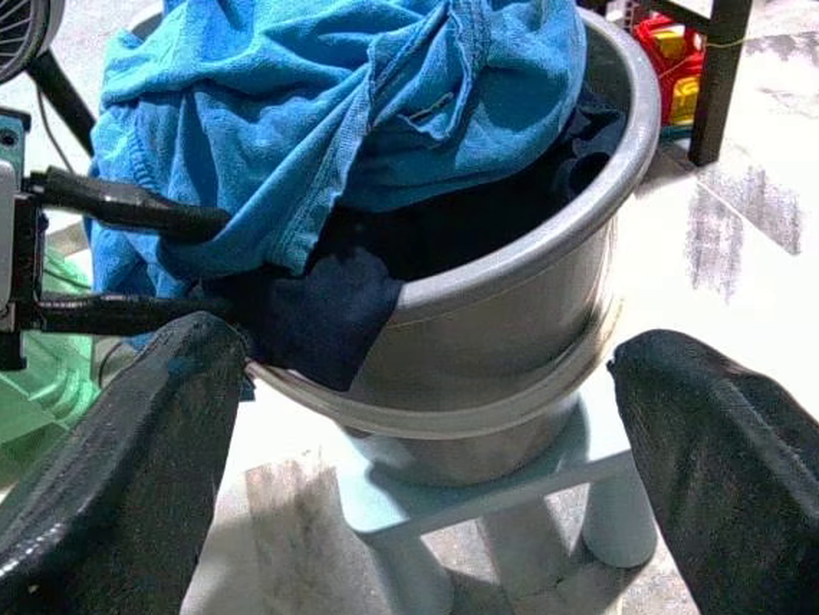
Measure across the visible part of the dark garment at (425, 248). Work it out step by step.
Real span ~ 21.8 cm
Edge pixels: (255, 349), (621, 133)
Span in pixels = sqrt((621 - 255)**2 + (349 - 133)**2) = 425 px
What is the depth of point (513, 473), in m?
0.517
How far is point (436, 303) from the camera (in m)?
0.259
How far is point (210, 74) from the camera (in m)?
0.250
